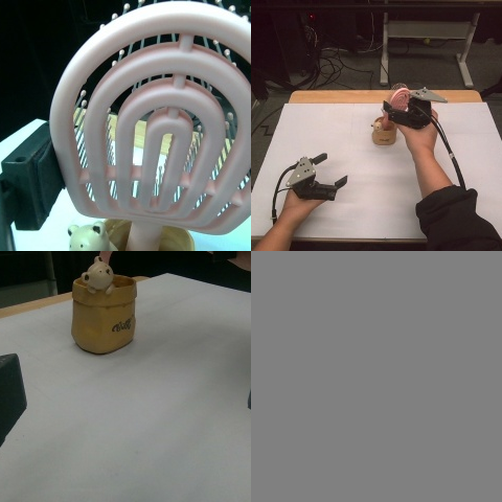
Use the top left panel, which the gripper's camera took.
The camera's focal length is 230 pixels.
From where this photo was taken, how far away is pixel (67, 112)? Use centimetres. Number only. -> 7.5
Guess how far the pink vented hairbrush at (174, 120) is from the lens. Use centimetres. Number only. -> 7.1
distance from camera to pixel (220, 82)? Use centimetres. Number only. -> 6.3
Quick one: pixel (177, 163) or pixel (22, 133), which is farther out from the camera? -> pixel (22, 133)
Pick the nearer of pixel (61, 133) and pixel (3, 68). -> pixel (61, 133)
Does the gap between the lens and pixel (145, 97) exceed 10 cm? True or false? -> false
